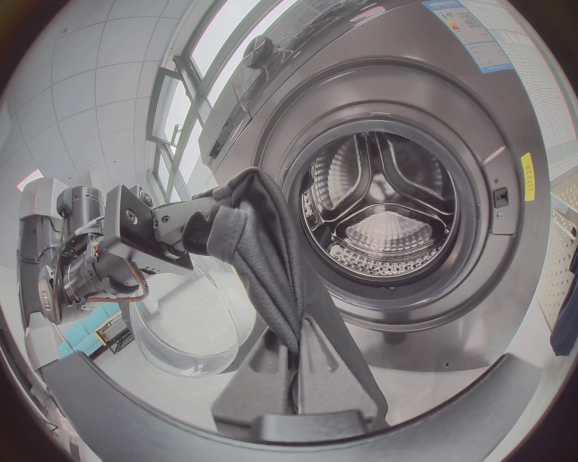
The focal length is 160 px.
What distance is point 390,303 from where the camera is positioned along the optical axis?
24.1cm

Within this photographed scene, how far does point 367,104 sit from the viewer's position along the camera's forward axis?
0.142 m

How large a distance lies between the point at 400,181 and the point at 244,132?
0.411 m

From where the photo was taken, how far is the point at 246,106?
21.7cm

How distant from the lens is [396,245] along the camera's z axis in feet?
1.480

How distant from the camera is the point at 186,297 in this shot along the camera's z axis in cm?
27.8

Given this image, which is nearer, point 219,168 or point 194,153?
point 219,168

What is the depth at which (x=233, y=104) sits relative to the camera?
0.226 meters

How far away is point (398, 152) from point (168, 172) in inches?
129.45

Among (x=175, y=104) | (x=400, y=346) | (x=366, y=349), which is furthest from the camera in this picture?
(x=175, y=104)

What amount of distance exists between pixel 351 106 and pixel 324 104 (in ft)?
0.120

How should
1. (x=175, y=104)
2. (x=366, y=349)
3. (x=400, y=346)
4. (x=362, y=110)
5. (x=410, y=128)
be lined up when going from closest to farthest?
(x=410, y=128)
(x=362, y=110)
(x=400, y=346)
(x=366, y=349)
(x=175, y=104)

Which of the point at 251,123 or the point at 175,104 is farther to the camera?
the point at 175,104

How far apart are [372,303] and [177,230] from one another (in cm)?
32.7

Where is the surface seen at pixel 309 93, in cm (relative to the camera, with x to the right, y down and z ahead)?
(2.6, -18.5, 16.8)

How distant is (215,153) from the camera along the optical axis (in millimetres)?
325

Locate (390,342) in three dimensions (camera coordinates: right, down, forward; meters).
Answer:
(0.231, 0.258, 0.271)

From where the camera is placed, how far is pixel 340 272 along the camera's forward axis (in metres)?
0.349

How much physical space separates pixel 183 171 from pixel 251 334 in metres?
2.786

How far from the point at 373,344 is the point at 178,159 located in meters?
3.052

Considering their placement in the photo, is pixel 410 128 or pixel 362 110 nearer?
pixel 410 128

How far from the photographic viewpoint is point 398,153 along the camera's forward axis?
1.137 feet

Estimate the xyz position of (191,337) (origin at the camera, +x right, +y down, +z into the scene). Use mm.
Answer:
(-235, 257, 291)
